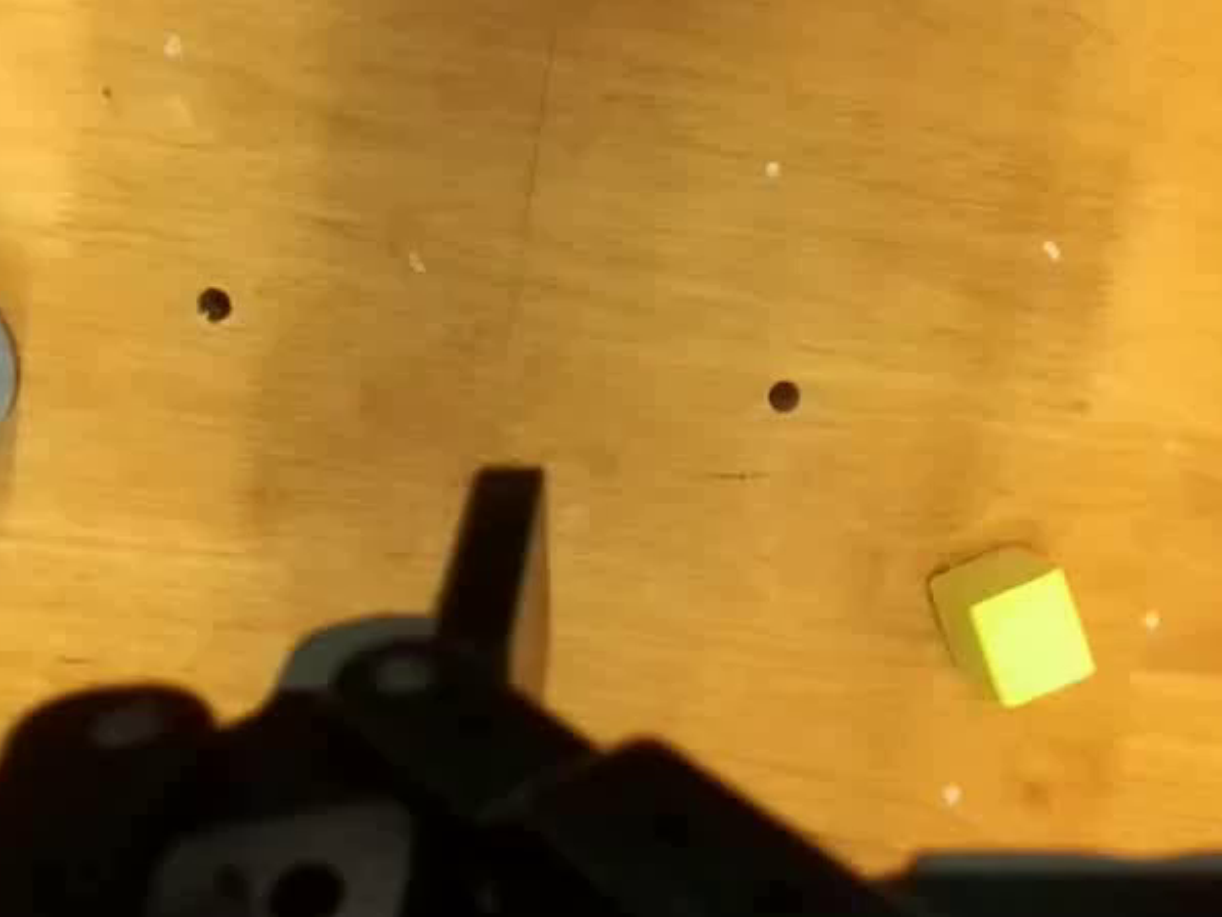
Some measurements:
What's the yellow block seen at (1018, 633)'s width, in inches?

1.5 in

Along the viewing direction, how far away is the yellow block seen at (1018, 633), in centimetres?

43.0 cm

